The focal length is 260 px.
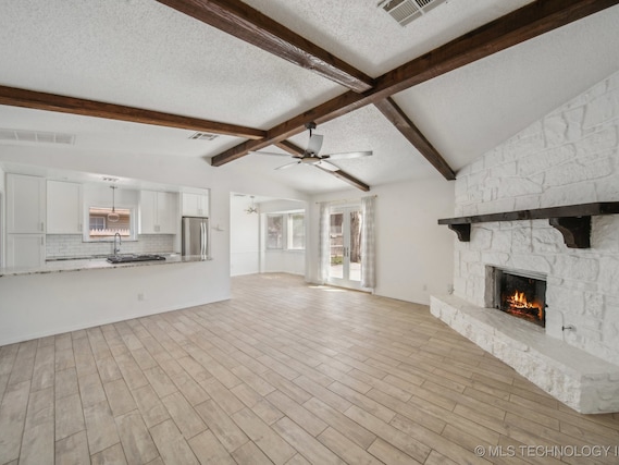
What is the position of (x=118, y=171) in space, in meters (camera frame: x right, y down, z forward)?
(-2.98, -0.96, 4.24)

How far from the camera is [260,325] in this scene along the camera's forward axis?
402 cm

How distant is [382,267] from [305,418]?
13.7ft

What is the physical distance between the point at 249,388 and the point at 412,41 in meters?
3.21

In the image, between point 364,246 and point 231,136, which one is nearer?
point 231,136

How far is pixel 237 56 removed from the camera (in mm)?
2123

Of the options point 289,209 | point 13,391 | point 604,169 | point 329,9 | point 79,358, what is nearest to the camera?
point 329,9

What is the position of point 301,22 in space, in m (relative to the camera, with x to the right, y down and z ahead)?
(-0.04, -1.44, 1.77)

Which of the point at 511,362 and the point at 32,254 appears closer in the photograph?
the point at 511,362

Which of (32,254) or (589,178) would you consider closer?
(589,178)

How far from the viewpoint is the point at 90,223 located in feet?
18.9

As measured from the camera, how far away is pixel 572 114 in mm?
2326

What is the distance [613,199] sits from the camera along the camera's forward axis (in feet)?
6.56

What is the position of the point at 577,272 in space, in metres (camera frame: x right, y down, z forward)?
(2.54, 0.38, 2.29)

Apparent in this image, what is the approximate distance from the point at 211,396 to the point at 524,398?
2.70 m

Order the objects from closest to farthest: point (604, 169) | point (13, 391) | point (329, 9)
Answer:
point (329, 9) < point (604, 169) < point (13, 391)

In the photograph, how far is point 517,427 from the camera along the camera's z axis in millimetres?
1796

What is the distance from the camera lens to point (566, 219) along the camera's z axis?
2130 millimetres

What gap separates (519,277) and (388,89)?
2964 mm

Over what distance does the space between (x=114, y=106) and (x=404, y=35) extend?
2.80 meters

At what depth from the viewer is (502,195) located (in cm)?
324

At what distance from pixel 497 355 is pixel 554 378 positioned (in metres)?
0.67

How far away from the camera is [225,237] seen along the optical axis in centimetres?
544
